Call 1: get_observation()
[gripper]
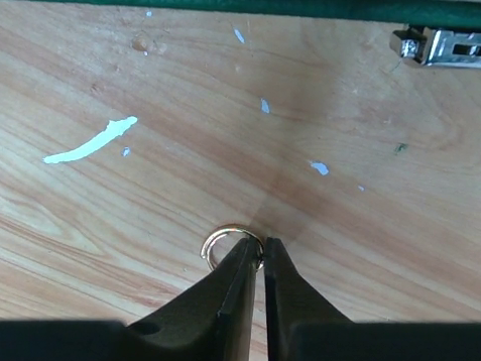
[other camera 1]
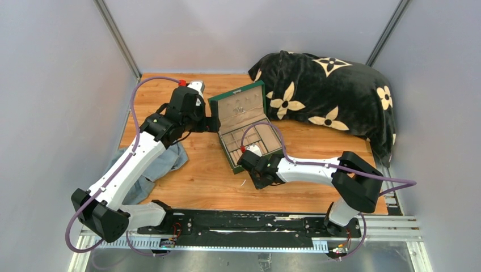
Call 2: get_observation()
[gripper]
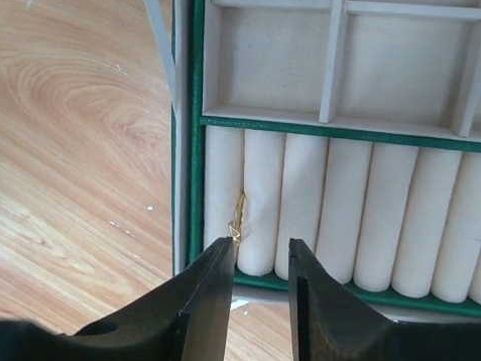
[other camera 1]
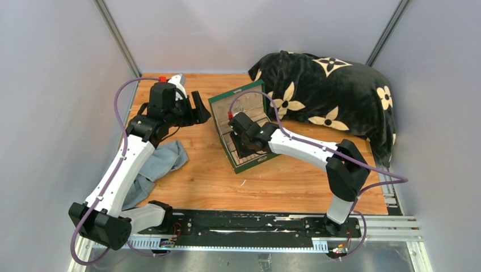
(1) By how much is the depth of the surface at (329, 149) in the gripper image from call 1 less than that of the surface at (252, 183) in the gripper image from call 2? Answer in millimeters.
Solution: 38mm.
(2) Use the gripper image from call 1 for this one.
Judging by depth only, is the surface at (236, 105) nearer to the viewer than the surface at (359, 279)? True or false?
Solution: True.
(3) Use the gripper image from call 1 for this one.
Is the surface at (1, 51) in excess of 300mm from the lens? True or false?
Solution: False.
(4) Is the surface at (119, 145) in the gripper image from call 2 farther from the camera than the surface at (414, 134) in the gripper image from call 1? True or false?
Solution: True.
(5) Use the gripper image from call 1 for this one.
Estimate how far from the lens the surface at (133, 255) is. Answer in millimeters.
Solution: 156mm.
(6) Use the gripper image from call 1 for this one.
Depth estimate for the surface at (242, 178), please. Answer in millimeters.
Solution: 141mm.
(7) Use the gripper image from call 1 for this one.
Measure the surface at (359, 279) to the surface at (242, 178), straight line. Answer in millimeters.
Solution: 58mm.
